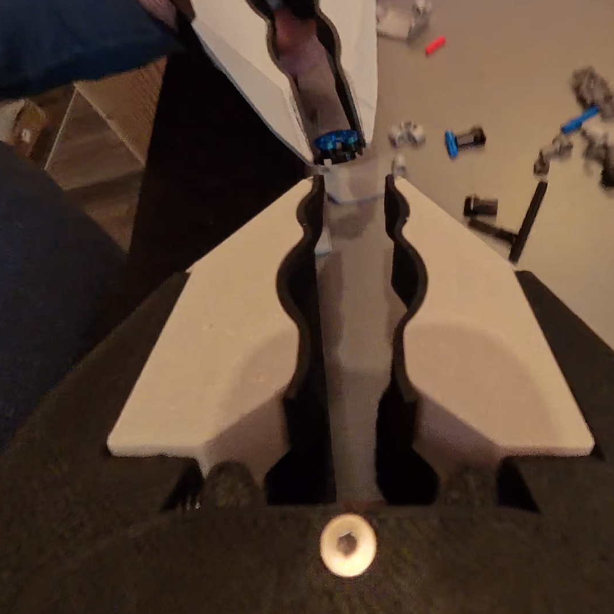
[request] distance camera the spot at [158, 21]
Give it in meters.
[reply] 0.262 meters
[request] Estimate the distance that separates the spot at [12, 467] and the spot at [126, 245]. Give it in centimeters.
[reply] 188.4 centimeters
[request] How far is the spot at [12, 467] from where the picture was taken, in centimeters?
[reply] 6.9 centimeters
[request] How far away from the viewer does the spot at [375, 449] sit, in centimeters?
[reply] 19.0 centimeters
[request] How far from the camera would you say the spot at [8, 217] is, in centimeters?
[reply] 21.6 centimeters
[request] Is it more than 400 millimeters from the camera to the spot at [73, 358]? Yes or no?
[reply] no
